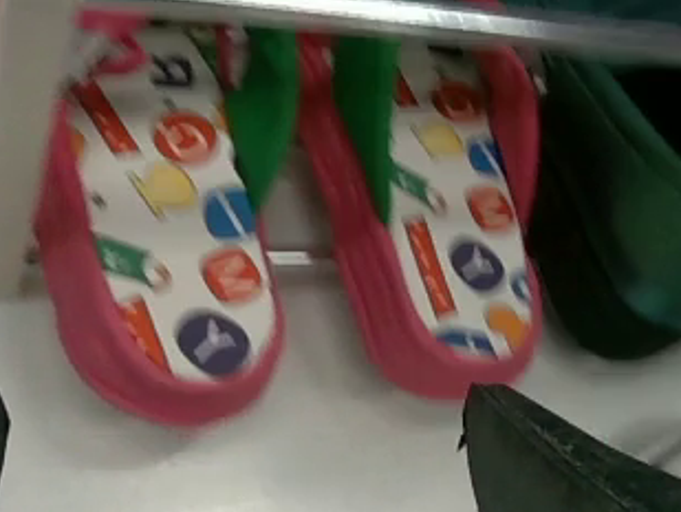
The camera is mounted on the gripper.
Find the distance between the surface at (x=106, y=36) and the flip-flops @ (x=179, y=217).
A: 15.0 centimeters B: 6.9 centimeters
=> B: 6.9 centimeters
checking depth order, the surface at (x=380, y=285) or the surface at (x=106, y=36) nearer the camera?
A: the surface at (x=380, y=285) B: the surface at (x=106, y=36)
=> B: the surface at (x=106, y=36)
Could you check if the surface at (x=181, y=210) is closer to the camera than 64 centimeters?
A: Yes B: No
=> A: Yes
I'd like the distance from the camera to the flip-flops @ (x=179, y=217).
A: 70.3 centimeters B: 31.8 centimeters C: 104.5 centimeters D: 47.3 centimeters
=> B: 31.8 centimeters
What is the distance between the camera and the surface at (x=631, y=204)?
A: 38.4 centimeters B: 58.3 centimeters
=> A: 38.4 centimeters
Less than 20 centimeters between the lens and the surface at (x=618, y=78)?
A: No B: Yes
=> A: No
What distance separates the surface at (x=188, y=146) from the camera?
A: 8.0 centimeters B: 16.4 centimeters C: 33.4 centimeters
=> C: 33.4 centimeters
What distance is the surface at (x=9, y=491) from the camera at?
A: 31.6 centimeters B: 9.4 centimeters C: 17.2 centimeters
=> A: 31.6 centimeters
